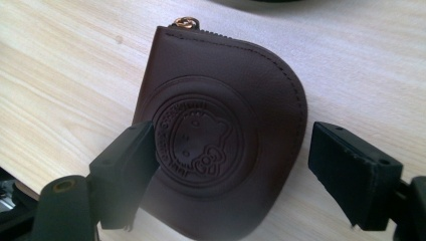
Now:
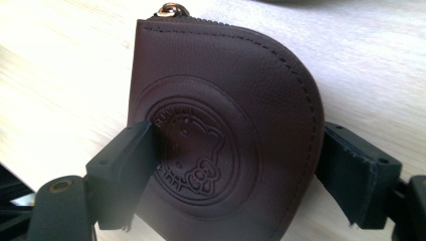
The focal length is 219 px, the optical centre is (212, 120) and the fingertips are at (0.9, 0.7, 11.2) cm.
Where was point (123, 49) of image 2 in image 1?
[116, 44]
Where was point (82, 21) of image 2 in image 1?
[78, 17]
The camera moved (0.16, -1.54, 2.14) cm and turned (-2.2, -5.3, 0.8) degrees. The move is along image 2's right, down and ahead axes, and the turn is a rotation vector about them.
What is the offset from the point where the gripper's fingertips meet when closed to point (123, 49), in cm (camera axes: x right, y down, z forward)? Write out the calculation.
In image 1: (116, 44)
Lens distortion: small
With the camera's turn undone = (116, 44) rotated by (2.2, 5.3, -0.8) degrees = (137, 39)
Parallax in x = 137 - 123 = 14 px
Pixels from centre = 137 - 212 = -75 px
Depth = (focal length * move right - pixels from centre * move ahead) / parallax = (219 * 0.16 - (-75) * 2.14) / 14 = (35.04 - (-160.5)) / 14 = 195.54 / 14 = 14.0 cm
Right of the camera = (x - centre x) * depth / focal length = (123 - 212) * 14.0 / 219 = -5.7 cm
Down from the camera = (y - centre y) * depth / focal length = (49 - 120) * 14.0 / 219 = -4.5 cm
From the fingertips = (right, down, depth) - fingertips = (-5.7, -4.5, 14.0) - (0.9, 0.7, 11.2) = (-6.6, -5.2, 2.8) cm
Between the fingers? no
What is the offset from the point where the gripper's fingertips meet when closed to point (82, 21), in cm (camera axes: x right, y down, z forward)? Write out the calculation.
In image 1: (78, 17)
Lens distortion: small
With the camera's turn undone = (78, 17) rotated by (2.2, 5.3, -0.8) degrees = (101, 14)
Parallax in x = 101 - 82 = 19 px
Pixels from centre = 101 - 212 = -111 px
Depth = (focal length * move right - pixels from centre * move ahead) / parallax = (219 * 0.16 - (-111) * 2.14) / 19 = (35.04 - (-237.54)) / 19 = 272.58 / 19 = 14.3 cm
Right of the camera = (x - centre x) * depth / focal length = (82 - 212) * 14.3 / 219 = -8.5 cm
Down from the camera = (y - centre y) * depth / focal length = (21 - 120) * 14.3 / 219 = -6.5 cm
From the fingertips = (right, down, depth) - fingertips = (-8.5, -6.5, 14.3) - (0.9, 0.7, 11.2) = (-9.4, -7.2, 3.1) cm
Between the fingers? no
